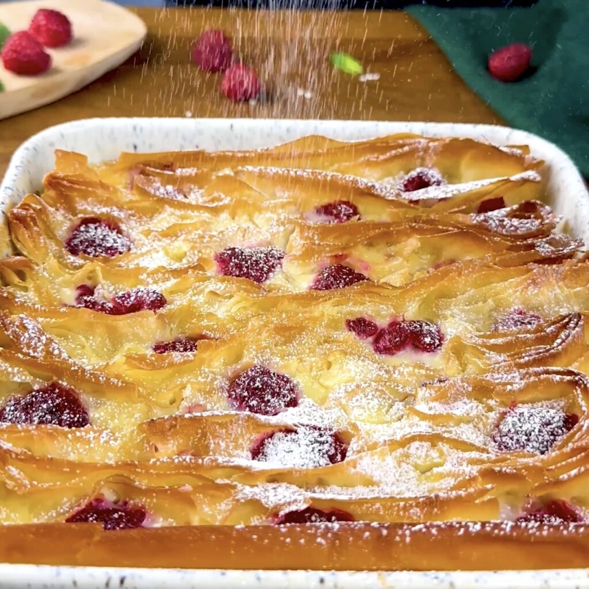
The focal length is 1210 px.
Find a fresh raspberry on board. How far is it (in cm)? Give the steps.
Location: (510, 62)
Opposite edges: (490, 74), (531, 49)
Apparent size = √((531 - 490)² + (74 - 49)²) = 48 px
Real size ≈ 2.2 cm
Depth = focal length · real size / apparent size = 1210 · 2.2 / 48 = 55.5 cm
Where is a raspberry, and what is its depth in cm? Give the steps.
Location: (301, 447)
Opposite edges: (251, 448), (347, 446)
Apparent size = √((347 - 251)² + (448 - 446)²) = 96 px
Real size ≈ 2.9 cm
Depth = focal length · real size / apparent size = 1210 · 2.9 / 96 = 36.6 cm
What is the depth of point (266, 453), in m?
0.36
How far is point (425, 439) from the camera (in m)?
0.37
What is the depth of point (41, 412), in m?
0.37
